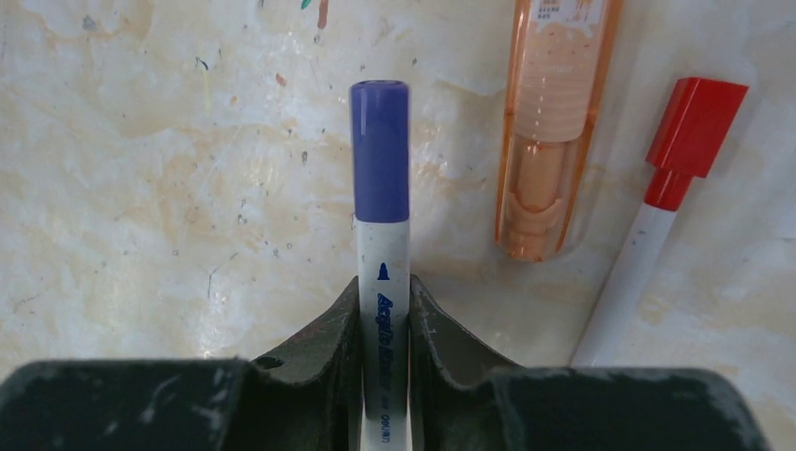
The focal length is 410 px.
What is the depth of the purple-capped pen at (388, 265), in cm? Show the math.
True size ≈ 1.2 cm
Opposite edges: (357, 265), (408, 265)
Size in pixels = 408 - 357 = 51 px
Depth = focal length * true size / size in pixels = 410 * 1.2 / 51 = 9.6 cm
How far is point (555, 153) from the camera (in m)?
0.11
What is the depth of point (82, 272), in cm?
21.1
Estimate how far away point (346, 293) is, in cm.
11.9
